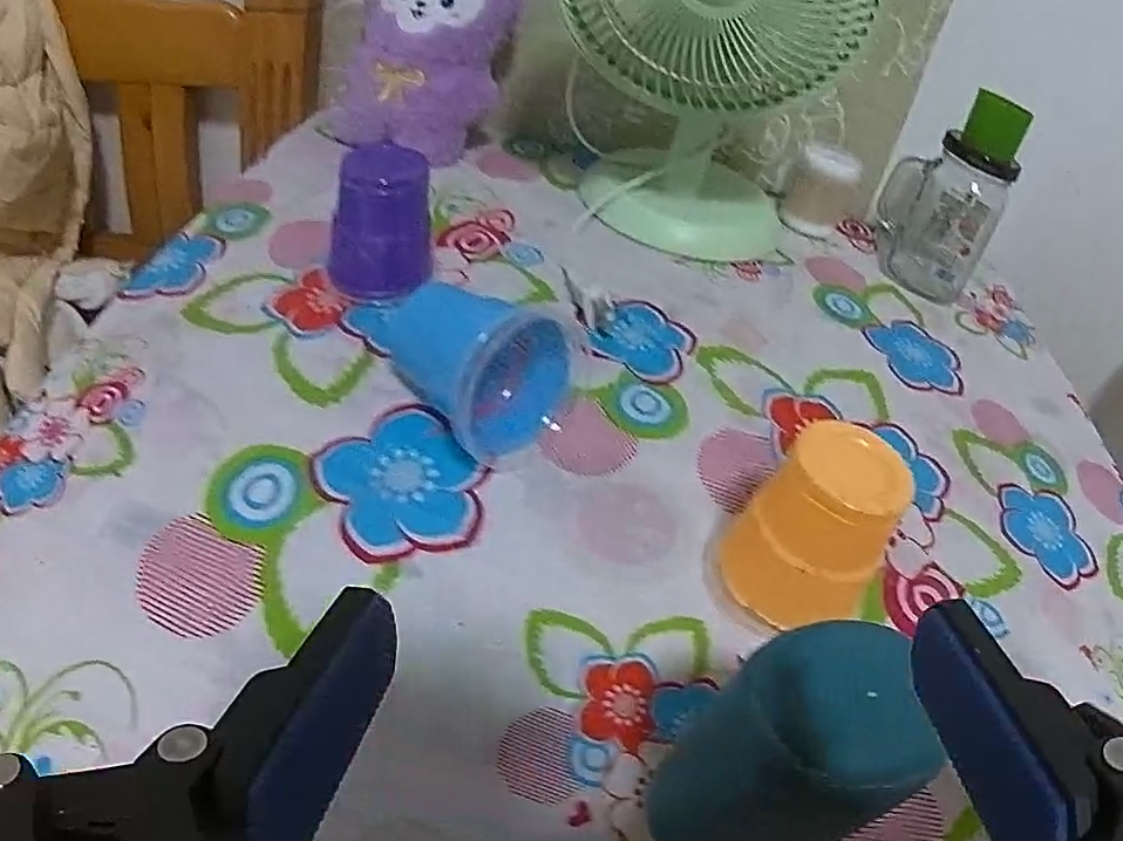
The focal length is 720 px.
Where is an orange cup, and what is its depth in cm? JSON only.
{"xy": [817, 525], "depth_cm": 26.6}
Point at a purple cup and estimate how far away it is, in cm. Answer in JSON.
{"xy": [380, 220], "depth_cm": 37.4}
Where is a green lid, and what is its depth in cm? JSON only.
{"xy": [996, 125], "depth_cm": 50.8}
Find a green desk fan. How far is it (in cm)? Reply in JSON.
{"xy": [717, 21], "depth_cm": 39.3}
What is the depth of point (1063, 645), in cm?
33.0
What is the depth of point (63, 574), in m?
0.221
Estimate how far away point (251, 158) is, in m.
0.596
